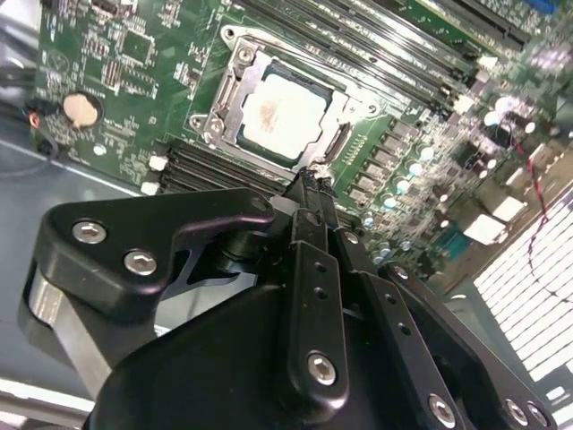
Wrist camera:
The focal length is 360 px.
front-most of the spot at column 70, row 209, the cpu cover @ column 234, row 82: The spot at column 70, row 209
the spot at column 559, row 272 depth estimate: 19.1 cm
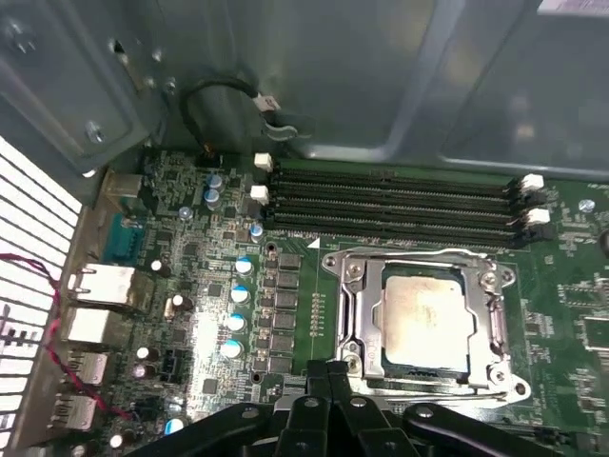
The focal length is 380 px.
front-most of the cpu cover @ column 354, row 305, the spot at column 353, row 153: The cpu cover @ column 354, row 305
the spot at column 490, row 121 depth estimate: 18.4 cm
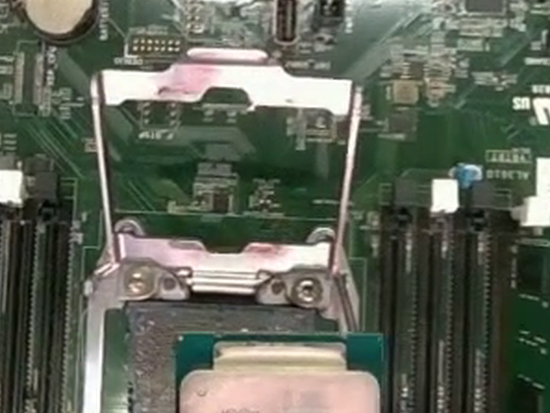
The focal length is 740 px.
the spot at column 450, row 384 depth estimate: 20.8 cm
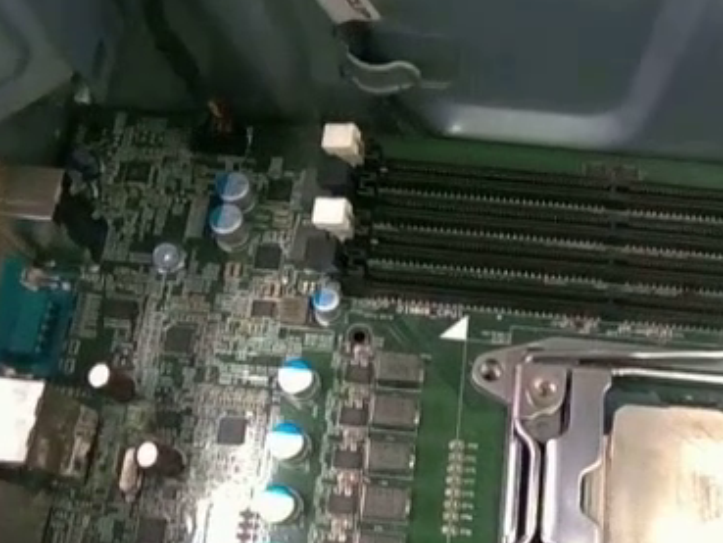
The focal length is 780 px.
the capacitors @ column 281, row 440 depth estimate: 17.2 cm
